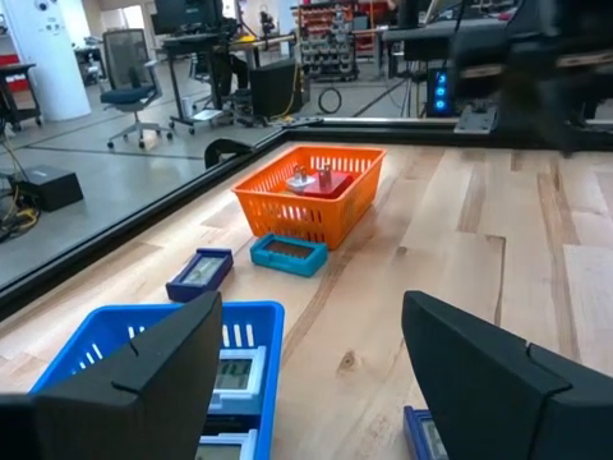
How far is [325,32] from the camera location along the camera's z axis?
5.08 metres

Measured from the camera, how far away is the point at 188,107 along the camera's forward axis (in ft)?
16.04

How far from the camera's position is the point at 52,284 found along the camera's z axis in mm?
366

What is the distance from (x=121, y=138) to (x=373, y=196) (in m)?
4.64

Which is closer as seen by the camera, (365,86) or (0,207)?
(0,207)

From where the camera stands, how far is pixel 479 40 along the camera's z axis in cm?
31.6

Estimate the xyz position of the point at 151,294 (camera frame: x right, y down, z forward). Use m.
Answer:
(-0.134, 0.055, 0.347)

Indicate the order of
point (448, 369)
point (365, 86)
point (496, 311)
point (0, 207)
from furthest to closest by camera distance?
1. point (365, 86)
2. point (0, 207)
3. point (496, 311)
4. point (448, 369)

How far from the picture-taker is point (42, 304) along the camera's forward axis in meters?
0.34

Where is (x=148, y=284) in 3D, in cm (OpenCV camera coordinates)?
(-14.2, 4.9, 36.2)

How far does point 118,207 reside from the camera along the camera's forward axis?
2.79m

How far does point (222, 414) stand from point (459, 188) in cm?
40.1

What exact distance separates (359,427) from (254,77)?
14.980ft

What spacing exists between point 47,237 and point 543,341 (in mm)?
2808

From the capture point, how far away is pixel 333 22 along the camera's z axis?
197.90 inches

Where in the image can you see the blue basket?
(266, 335)

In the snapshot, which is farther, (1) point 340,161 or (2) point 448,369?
(1) point 340,161

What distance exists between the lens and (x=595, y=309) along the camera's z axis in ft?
0.97
